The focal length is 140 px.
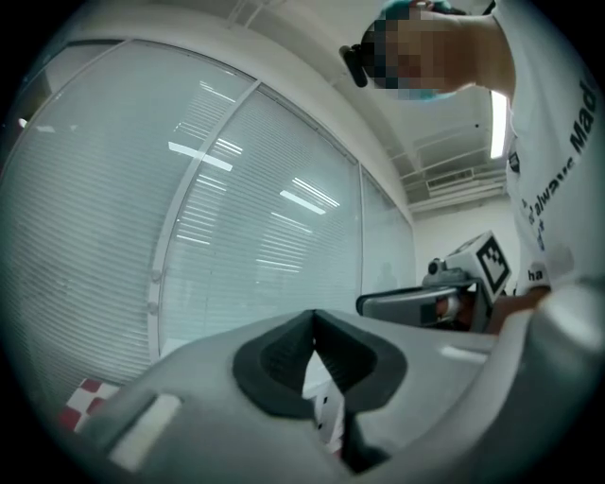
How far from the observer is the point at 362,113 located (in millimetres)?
1761

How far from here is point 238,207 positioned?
1.848ft

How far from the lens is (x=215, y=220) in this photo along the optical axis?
49.4 cm

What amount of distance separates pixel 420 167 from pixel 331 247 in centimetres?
302.1

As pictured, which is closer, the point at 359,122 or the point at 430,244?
the point at 359,122

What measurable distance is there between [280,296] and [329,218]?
578mm

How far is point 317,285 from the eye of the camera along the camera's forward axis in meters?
0.794

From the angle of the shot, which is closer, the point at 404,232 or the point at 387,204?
the point at 387,204

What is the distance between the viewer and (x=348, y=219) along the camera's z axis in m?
1.083

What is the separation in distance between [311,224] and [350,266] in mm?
452

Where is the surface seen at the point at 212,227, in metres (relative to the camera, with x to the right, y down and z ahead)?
(-0.353, -0.053, 0.486)

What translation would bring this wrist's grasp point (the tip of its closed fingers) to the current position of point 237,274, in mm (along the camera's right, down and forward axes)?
(-276, 79, 419)

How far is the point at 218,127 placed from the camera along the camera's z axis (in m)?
0.508

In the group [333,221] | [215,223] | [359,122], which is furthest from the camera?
[359,122]

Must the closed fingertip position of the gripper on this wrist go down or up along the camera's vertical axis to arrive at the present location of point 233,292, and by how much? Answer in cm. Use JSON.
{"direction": "down", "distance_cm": 14.8}

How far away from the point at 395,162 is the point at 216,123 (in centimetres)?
329.8

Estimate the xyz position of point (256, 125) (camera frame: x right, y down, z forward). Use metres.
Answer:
(-0.274, -0.657, 0.652)

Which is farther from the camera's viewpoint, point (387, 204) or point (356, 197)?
point (387, 204)

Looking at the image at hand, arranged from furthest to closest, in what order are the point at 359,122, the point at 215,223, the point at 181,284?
the point at 359,122
the point at 215,223
the point at 181,284

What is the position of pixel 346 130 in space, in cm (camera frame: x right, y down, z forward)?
(45.7, -122.8, 132.0)

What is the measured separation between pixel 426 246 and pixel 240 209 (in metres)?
3.692

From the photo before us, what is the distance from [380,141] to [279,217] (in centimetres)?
277.9

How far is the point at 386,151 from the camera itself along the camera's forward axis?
2333 millimetres

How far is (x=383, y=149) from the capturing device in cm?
220.7

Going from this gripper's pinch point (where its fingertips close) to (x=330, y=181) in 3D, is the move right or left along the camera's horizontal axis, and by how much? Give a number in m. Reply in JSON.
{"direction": "right", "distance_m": 0.178}

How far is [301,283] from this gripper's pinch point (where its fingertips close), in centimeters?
63.8

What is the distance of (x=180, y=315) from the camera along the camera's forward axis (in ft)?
1.198
